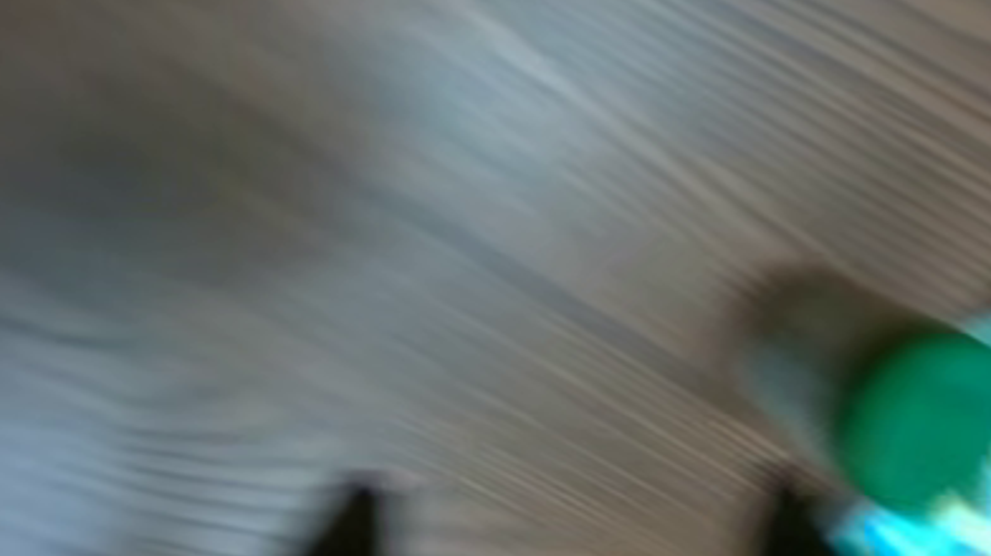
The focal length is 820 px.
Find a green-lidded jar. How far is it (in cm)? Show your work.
Pixel: (881, 387)
Endpoints: (838, 468), (911, 309)
Apparent size = √((911 − 838)² + (468 − 309)²) = 175 px
Actual size ≈ 6.0 cm
Distance from the camera = focal length × actual size ÷ apparent size = 820 × 6.0 ÷ 175 = 28.1 cm
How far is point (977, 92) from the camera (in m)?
0.345
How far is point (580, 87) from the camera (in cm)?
30.0
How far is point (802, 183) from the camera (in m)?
0.333
